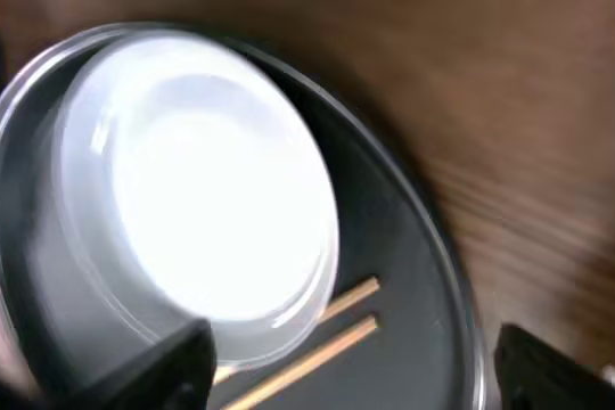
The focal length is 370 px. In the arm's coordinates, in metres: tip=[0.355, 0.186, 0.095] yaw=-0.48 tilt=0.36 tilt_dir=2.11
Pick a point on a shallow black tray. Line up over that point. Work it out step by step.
Shallow black tray: pixel (410, 369)
Where the gripper would land: (413, 229)
Offset right in the image ~ 0.001 m
Offset up in the image ~ -0.085 m
Image right, in the arm's axes = (cos(yaw), sin(yaw)) = (cos(-0.48), sin(-0.48)) = (0.887, -0.462)
Image up, in the arm's axes = (-sin(yaw), cos(yaw)) = (0.462, 0.887)
Move = offset right * image right + offset up * image up = 0.001 * (0.887, -0.462) + (-0.085) * (0.462, 0.887) = (-0.038, -0.076) m
New position = tip + move = (0.355, 0.186) + (-0.038, -0.076) = (0.317, 0.110) m
Distance to move = sqrt((-0.038)**2 + (-0.076)**2) = 0.085 m
Lined up before moving (within 0.02 m)? 0.085 >= 0.02, so no
